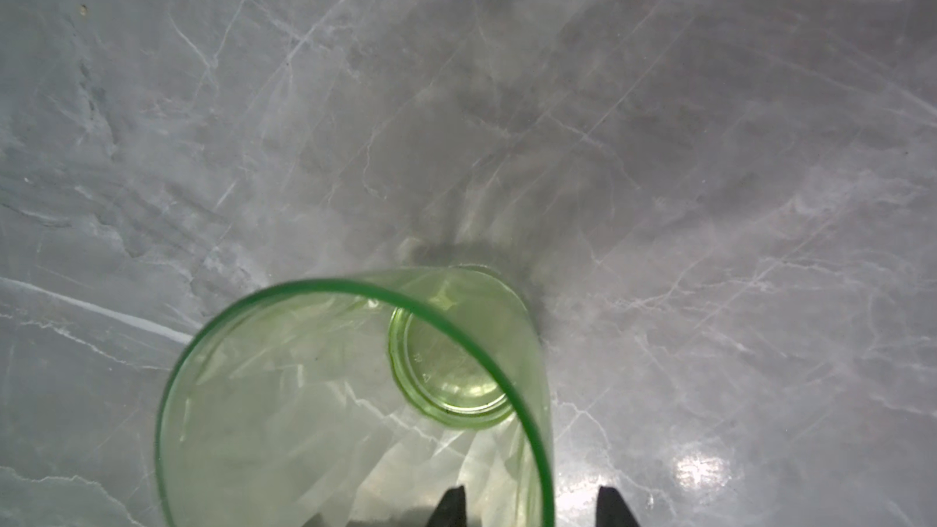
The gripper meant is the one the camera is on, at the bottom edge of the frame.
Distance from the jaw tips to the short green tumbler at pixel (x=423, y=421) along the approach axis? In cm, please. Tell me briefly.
6.9 centimetres forward.
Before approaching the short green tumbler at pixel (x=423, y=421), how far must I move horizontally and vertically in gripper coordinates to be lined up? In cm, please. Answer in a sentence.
Go 4.5 centimetres to the left and 4.2 centimetres down.
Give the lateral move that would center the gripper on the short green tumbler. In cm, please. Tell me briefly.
4.5 centimetres to the left.
